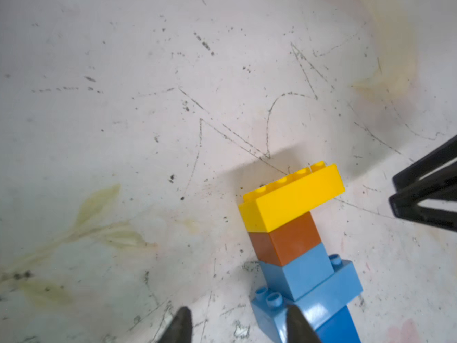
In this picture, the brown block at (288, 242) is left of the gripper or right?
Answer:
right
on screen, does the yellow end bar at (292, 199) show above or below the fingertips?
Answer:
above
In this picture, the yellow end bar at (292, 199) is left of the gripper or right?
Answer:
right
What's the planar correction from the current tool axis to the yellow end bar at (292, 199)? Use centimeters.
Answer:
right: 3.2, then up: 2.0
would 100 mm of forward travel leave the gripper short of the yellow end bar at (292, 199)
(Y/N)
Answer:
N
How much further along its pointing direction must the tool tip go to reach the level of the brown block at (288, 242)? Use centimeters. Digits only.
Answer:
4.4
